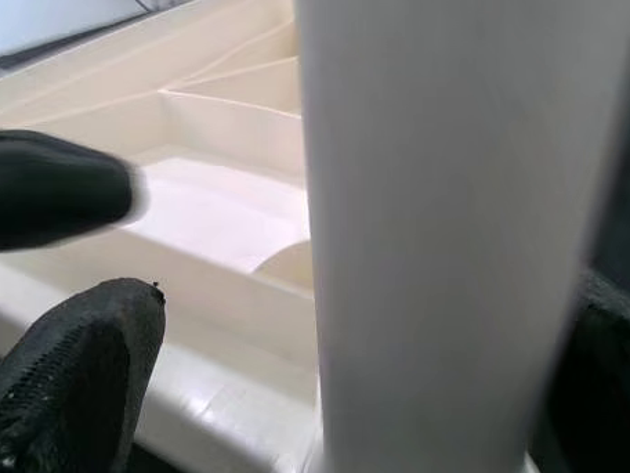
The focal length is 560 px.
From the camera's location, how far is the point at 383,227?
2.48 inches

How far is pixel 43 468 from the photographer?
2.38 inches

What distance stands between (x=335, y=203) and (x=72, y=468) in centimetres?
4.4

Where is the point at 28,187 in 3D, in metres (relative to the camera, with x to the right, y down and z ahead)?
(-0.056, -0.010, 0.106)

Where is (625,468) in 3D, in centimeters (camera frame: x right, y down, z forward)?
(3.6, 2.7, 6.8)

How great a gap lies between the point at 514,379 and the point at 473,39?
0.043 meters

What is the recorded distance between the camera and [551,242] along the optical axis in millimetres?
64

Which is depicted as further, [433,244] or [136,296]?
[136,296]

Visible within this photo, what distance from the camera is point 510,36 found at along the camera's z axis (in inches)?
2.13

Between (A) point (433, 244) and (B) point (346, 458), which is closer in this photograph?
(A) point (433, 244)

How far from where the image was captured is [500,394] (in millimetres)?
73

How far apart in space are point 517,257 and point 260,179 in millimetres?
240

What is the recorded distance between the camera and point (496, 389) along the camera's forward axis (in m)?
0.072

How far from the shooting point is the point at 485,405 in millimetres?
73

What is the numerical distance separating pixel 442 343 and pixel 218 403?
0.093 metres

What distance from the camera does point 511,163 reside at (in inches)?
2.26

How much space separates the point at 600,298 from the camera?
73 mm

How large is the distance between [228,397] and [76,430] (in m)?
0.083

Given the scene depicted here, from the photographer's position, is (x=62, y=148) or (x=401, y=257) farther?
(x=62, y=148)

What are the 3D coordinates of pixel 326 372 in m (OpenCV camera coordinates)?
(0.002, 0.020, 0.082)
